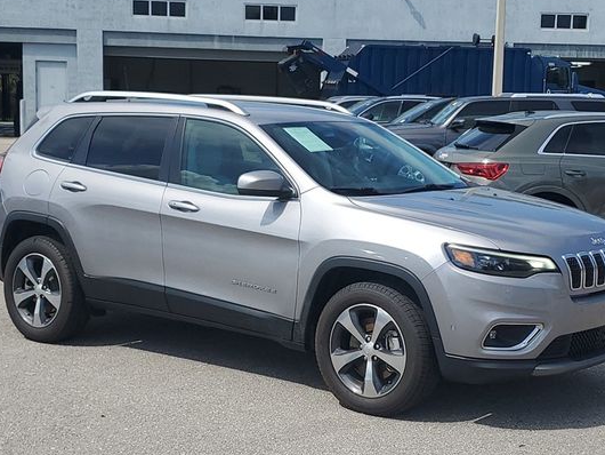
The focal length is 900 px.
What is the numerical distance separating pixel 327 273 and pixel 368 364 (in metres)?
0.57

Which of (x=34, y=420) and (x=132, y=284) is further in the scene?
(x=132, y=284)

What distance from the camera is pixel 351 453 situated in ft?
15.0

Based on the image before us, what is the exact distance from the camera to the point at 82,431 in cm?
485

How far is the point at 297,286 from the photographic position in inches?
210

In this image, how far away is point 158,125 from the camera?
6184 millimetres

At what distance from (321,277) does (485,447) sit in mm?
1315

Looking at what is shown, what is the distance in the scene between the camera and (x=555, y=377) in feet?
19.5

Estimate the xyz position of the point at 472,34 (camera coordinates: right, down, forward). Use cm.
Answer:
(737, -837, 3910)

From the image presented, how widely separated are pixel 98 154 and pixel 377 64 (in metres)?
21.6

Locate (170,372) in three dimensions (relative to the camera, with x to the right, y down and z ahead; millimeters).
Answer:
(-867, 949, 5952)

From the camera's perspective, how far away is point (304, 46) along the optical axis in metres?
27.5

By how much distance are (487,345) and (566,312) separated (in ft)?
1.52

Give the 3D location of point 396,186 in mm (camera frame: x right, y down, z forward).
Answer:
(605, -261, 5792)

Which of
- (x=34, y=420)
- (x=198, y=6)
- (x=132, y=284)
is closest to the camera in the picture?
(x=34, y=420)

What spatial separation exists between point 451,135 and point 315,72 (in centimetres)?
1315

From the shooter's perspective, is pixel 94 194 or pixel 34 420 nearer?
pixel 34 420

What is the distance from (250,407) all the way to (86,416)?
3.04 ft

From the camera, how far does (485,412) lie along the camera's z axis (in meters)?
5.24

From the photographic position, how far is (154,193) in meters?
5.96

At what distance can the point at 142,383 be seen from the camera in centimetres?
570

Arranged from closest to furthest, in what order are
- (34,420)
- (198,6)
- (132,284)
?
(34,420) → (132,284) → (198,6)

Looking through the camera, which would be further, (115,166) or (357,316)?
(115,166)
